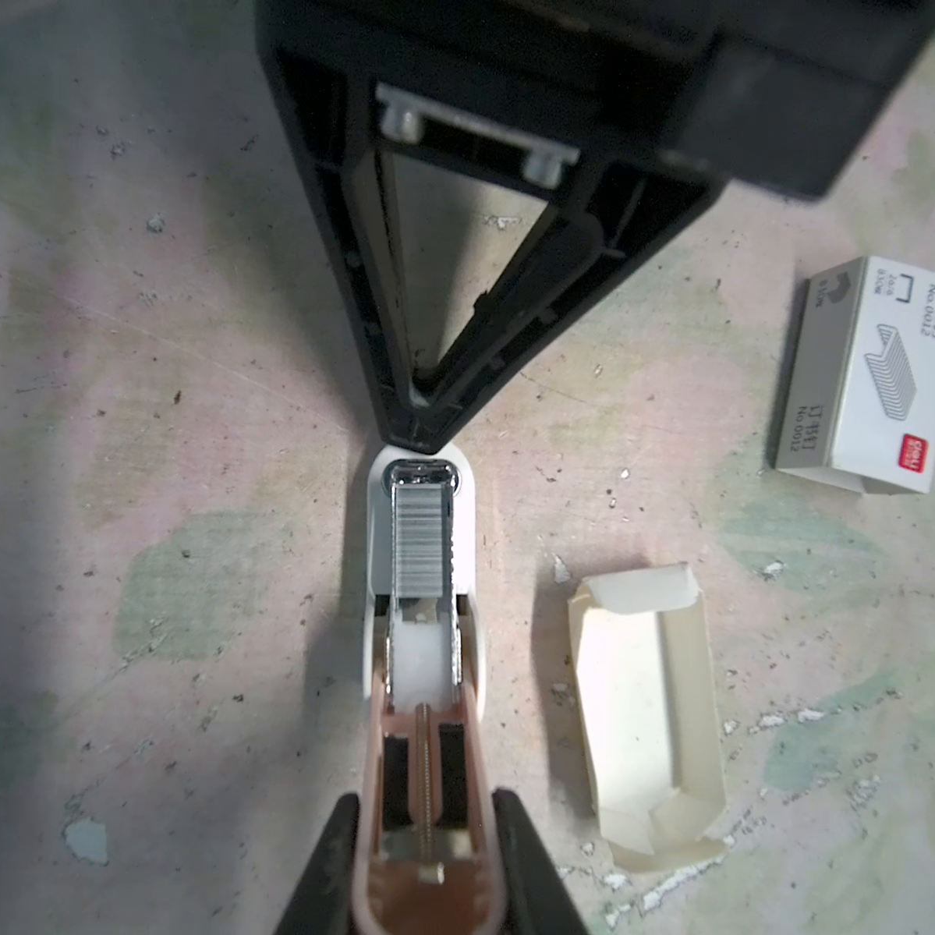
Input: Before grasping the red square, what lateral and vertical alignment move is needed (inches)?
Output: The in-plane displacement between the gripper axis and the red square amounts to 5.2 inches to the right and 1.5 inches up.
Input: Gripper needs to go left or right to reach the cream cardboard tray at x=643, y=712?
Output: With the gripper as reference, the cream cardboard tray sits to the right.
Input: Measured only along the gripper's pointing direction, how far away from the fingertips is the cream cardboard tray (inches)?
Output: For the fingertips to be even with the cream cardboard tray, the arm must advance 1.8 inches.
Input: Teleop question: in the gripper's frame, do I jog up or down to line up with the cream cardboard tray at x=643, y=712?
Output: To aim directly at the cream cardboard tray at x=643, y=712, the end effector must shift, in its own frame, down.
